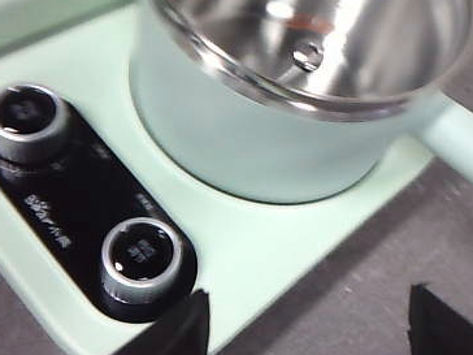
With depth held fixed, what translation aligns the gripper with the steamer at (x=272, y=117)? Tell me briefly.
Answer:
Roughly 1.5 cm left and 0.4 cm up.
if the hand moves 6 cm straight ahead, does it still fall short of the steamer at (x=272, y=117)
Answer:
Yes.
